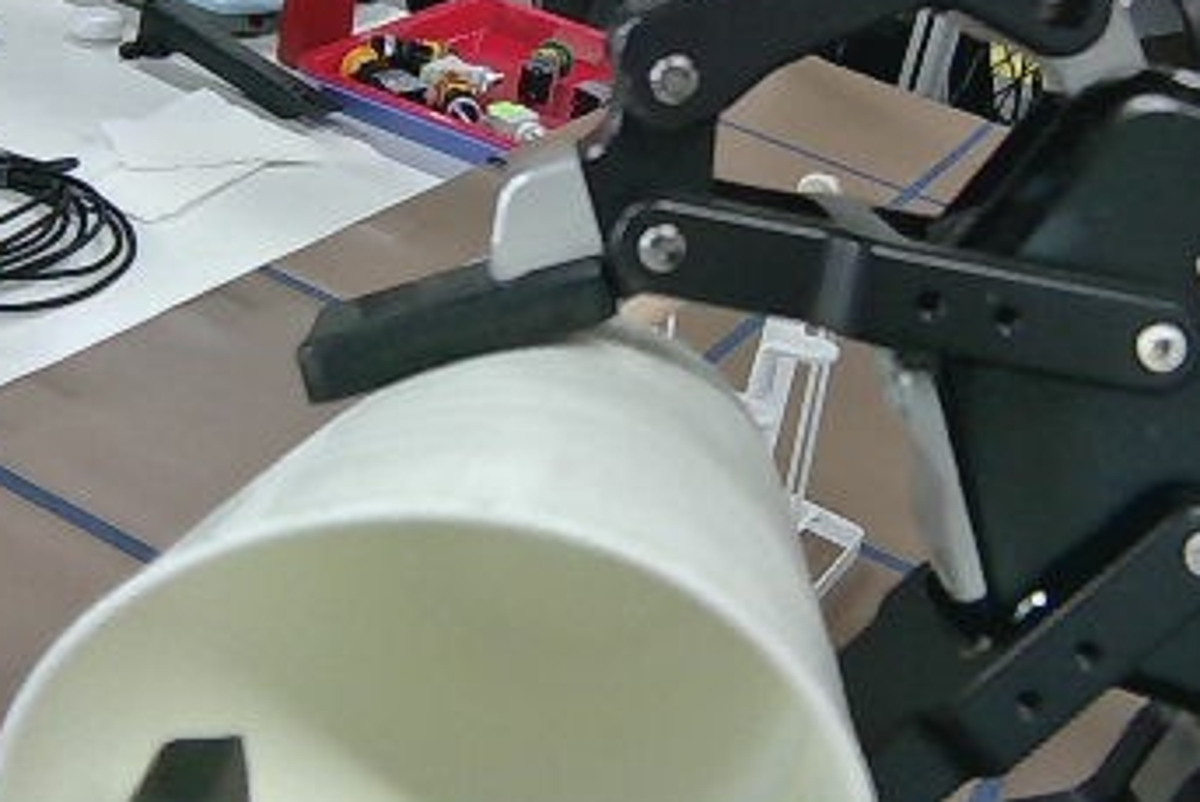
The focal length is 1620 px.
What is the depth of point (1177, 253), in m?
0.187
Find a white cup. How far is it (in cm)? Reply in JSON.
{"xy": [502, 632], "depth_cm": 18.0}
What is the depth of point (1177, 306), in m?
0.184
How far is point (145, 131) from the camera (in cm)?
124.6
